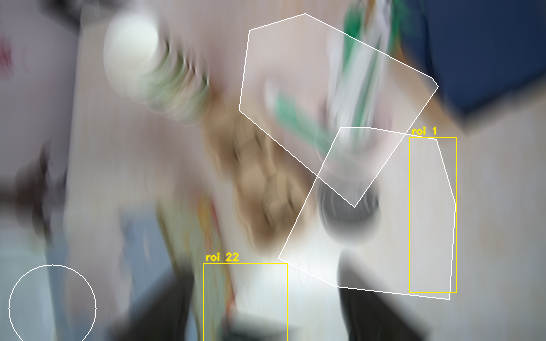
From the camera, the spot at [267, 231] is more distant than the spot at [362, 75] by 84 millimeters.
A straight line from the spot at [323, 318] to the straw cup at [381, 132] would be 310 millimeters long.
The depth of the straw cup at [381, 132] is 264 millimeters.
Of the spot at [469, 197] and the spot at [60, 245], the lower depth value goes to the spot at [60, 245].
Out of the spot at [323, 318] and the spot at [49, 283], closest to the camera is the spot at [49, 283].
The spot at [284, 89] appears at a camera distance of 383 millimeters.
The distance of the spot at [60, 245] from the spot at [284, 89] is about 367 millimeters.
